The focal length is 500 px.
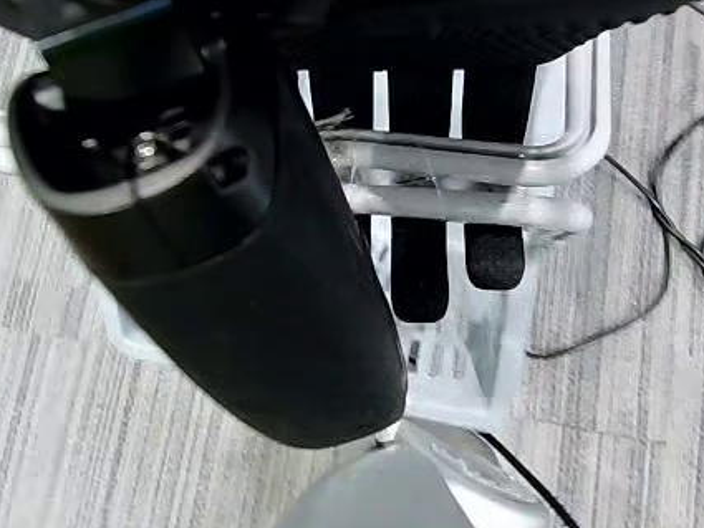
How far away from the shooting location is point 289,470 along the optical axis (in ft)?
2.089

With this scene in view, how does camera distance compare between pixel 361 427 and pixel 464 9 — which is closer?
pixel 464 9

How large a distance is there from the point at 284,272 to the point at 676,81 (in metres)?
0.724

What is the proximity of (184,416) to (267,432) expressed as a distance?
629 millimetres

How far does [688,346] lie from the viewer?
1.890 feet

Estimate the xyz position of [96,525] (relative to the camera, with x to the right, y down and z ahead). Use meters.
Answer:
(-0.314, 0.321, 0.668)

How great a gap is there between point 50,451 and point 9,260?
0.262 meters

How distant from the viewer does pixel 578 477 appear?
1.908 feet

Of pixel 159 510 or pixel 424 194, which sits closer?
pixel 424 194

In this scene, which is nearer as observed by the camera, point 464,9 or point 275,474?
point 464,9

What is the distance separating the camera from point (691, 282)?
58.1 centimetres

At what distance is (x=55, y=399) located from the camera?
0.694 meters

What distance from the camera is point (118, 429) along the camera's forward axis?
67.7 cm

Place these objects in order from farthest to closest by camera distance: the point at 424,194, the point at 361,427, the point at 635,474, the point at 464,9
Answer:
the point at 635,474 → the point at 424,194 → the point at 361,427 → the point at 464,9

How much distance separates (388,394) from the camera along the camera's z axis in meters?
0.092

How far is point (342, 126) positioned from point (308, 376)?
0.211ft

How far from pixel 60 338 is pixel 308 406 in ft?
2.399

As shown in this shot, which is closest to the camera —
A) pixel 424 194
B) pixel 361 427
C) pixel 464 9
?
pixel 464 9

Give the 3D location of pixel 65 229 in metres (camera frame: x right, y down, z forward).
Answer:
(-0.030, -0.004, 0.055)

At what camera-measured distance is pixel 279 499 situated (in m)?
0.636

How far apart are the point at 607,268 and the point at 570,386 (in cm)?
14.8

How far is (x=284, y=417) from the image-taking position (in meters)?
0.083

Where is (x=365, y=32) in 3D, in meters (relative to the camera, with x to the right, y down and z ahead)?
(0.002, -0.030, 0.063)
